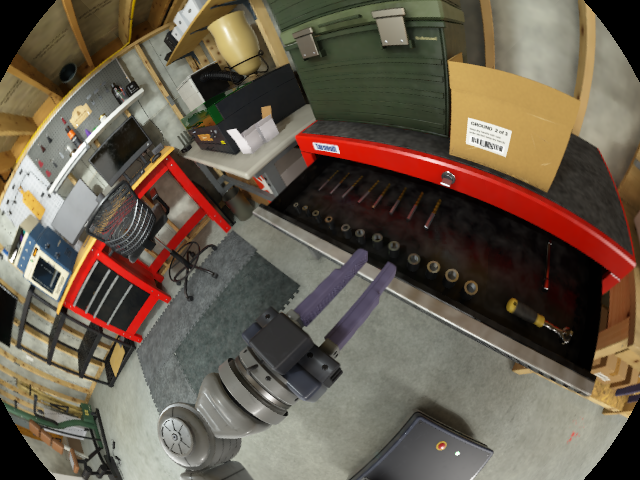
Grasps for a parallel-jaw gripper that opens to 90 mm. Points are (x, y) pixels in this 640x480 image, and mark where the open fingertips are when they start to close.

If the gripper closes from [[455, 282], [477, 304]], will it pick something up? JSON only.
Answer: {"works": false, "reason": "blocked"}

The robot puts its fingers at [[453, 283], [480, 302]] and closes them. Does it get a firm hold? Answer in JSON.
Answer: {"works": false, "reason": "blocked"}

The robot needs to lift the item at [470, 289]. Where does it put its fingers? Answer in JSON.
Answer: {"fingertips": [[458, 285], [475, 300]]}

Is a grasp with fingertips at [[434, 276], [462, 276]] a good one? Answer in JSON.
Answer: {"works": false, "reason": "blocked"}

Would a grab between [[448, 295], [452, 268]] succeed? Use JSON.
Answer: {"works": true}

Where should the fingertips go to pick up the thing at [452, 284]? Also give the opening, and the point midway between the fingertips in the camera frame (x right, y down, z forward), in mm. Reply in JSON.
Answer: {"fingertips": [[446, 296], [451, 266]], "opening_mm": 70, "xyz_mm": [263, 83, 378]}

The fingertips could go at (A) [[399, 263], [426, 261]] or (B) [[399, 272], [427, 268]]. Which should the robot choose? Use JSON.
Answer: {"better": "A", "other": "blocked"}

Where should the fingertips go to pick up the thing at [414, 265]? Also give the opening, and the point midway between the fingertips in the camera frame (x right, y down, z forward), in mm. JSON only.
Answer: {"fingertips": [[402, 263], [423, 266]], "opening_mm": 46, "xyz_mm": [198, 53, 426]}

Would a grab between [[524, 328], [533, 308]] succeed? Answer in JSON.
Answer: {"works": true}

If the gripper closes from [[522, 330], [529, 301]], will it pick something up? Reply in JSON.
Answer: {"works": true}

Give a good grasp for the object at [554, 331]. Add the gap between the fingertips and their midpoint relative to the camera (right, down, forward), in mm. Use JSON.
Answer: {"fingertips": [[537, 307], [538, 338]], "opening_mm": 67, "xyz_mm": [443, 168, 249]}

